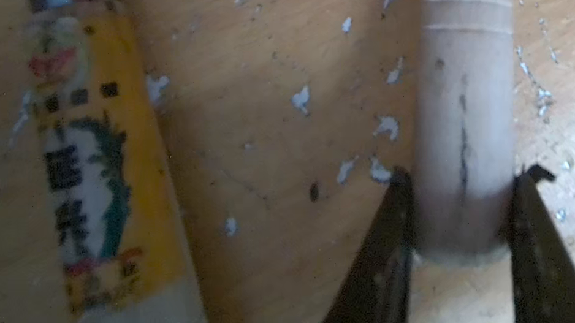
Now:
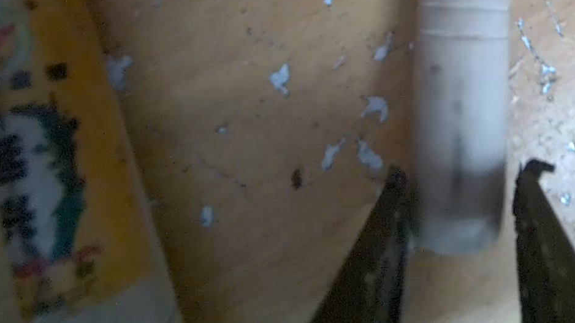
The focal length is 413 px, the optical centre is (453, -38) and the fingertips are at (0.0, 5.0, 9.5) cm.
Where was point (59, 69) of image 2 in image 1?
[111, 87]
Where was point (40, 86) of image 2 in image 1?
[95, 103]
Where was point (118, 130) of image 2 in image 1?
[157, 144]
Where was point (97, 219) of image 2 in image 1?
[140, 223]
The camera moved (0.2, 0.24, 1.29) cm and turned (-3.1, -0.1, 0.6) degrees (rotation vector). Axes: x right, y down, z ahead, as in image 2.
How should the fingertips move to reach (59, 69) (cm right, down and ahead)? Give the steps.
Match in image 1: (111, 87)
Lens distortion: small
Corrected for the turn = (111, 87) rotated by (3.1, 0.1, -0.6) degrees = (118, 66)
Disparity in x = 118 - 59 = 59 px
Pixels from centre = 118 - 453 = -335 px
Depth = (focal length * move right - pixels from centre * move ahead) / disparity = (413 * 0.2 - (-335) * 1.29) / 59 = (82.6 - (-432.15)) / 59 = 514.75 / 59 = 8.7 cm
Right of the camera ~ -8.4 cm
Down from the camera ~ 2.1 cm
From the fingertips = (right, down, depth) - fingertips = (-8.4, 2.1, 8.7) - (0.0, 5.0, 9.5) = (-8.4, -2.9, -0.8) cm
Between the fingers? no
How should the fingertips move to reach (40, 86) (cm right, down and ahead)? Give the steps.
Match in image 1: (95, 103)
Lens distortion: small
Corrected for the turn = (95, 103) rotated by (3.1, 0.1, -0.6) degrees = (104, 82)
Disparity in x = 104 - 40 = 64 px
Pixels from centre = 104 - 453 = -349 px
Depth = (focal length * move right - pixels from centre * move ahead) / disparity = (413 * 0.2 - (-349) * 1.29) / 64 = (82.6 - (-450.21)) / 64 = 532.81 / 64 = 8.3 cm
Right of the camera ~ -8.4 cm
Down from the camera ~ 2.3 cm
From the fingertips = (right, down, depth) - fingertips = (-8.4, 2.3, 8.3) - (0.0, 5.0, 9.5) = (-8.4, -2.7, -1.2) cm
Between the fingers? no
